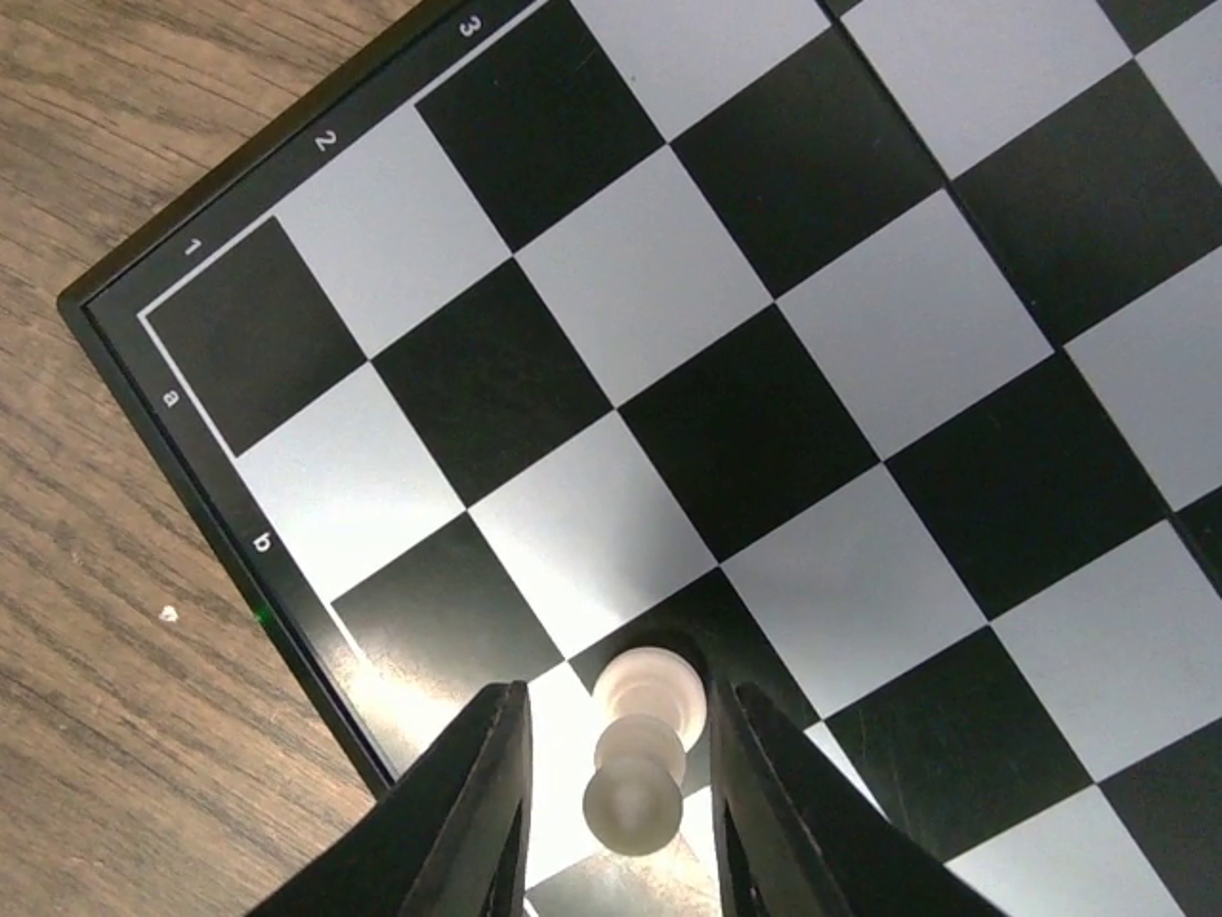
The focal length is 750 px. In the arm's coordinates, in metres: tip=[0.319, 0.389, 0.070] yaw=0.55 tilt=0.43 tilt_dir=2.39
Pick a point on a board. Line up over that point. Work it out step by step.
Board: pixel (770, 339)
Going straight down, the gripper lands at: (638, 665)
Gap right in the picture: about 0.021 m
Gap up in the picture: about 0.054 m
Picture right, in the arm's axes = (cos(yaw), sin(yaw)) = (cos(0.55), sin(0.55)) = (0.853, 0.523)
Picture up, in the arm's axes = (-sin(yaw), cos(yaw)) = (-0.523, 0.853)
Move = gap right * picture right + gap up * picture up = 0.021 * (0.853, 0.523) + 0.054 * (-0.523, 0.853) = (-0.010, 0.057) m
New position = tip + move = (0.319, 0.389) + (-0.010, 0.057) = (0.309, 0.446) m
Length of the move = sqrt((-0.010)^2 + 0.057^2) = 0.058 m
Lined up already (within 0.02 m)? 0.058 >= 0.02, so no
